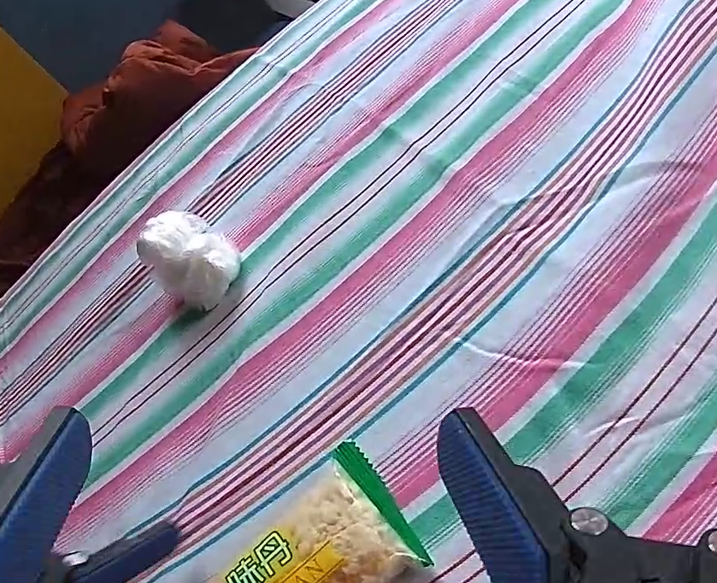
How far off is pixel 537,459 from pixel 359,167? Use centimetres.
18.9
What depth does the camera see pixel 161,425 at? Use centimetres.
26.7
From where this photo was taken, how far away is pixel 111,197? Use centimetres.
40.9
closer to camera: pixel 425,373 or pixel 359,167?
pixel 425,373
